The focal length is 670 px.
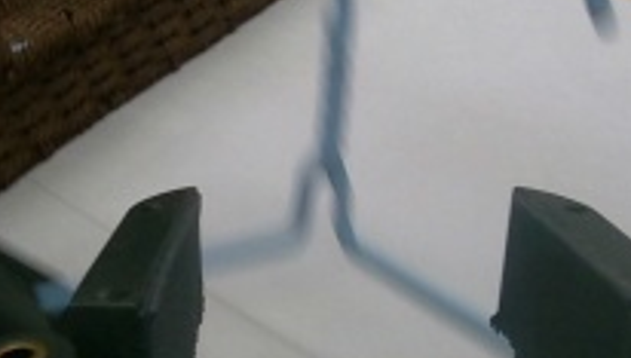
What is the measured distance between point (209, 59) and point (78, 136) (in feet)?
0.315

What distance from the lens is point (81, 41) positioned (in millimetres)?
363

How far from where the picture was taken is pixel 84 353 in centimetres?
7.0

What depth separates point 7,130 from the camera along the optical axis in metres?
0.344

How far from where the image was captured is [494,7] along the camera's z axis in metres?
0.416

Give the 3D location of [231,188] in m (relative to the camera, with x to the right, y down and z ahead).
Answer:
(-0.042, 0.005, 0.326)

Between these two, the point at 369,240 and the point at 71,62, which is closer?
the point at 369,240

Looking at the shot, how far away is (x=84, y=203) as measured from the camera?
1.097ft

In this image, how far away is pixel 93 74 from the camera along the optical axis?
1.230 feet

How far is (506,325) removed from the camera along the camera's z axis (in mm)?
104

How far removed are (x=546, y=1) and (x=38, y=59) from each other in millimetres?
296

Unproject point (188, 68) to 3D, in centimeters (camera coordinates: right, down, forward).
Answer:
(-8.0, -6.9, 41.7)

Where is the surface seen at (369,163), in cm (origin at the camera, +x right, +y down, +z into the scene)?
(2.6, -0.7, 32.6)

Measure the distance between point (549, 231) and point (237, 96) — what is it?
12.27 inches

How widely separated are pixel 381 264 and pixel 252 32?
219 millimetres

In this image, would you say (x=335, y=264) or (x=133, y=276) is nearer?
(x=133, y=276)

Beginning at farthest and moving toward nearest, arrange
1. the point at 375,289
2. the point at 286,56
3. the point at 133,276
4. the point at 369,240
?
the point at 286,56
the point at 369,240
the point at 375,289
the point at 133,276

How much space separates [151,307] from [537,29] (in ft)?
1.201

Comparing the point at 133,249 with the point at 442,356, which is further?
the point at 442,356

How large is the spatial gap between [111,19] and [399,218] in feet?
0.659

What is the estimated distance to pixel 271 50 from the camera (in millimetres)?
417

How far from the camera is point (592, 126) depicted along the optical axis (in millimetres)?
321

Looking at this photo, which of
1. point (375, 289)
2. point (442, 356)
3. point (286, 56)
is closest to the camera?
point (442, 356)
